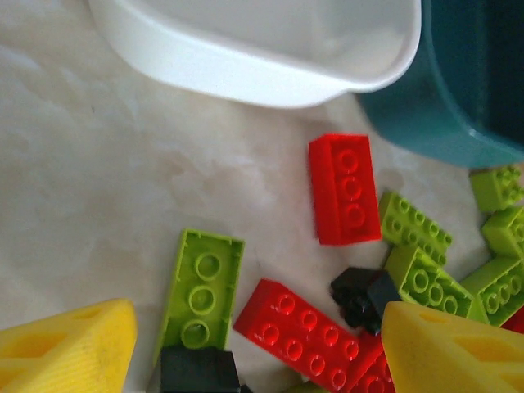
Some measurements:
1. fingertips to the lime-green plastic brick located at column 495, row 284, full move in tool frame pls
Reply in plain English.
Move the gripper 17.9 cm to the right, 9.1 cm down and 12.0 cm forward.
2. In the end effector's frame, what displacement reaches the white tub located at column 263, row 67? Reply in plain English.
In the gripper frame, the offset from the fingertips to the white tub located at column 263, row 67 is 0.1 cm to the right, 6.3 cm up and 7.0 cm forward.
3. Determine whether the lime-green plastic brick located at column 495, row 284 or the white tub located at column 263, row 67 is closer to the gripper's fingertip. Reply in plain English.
That would be the white tub.
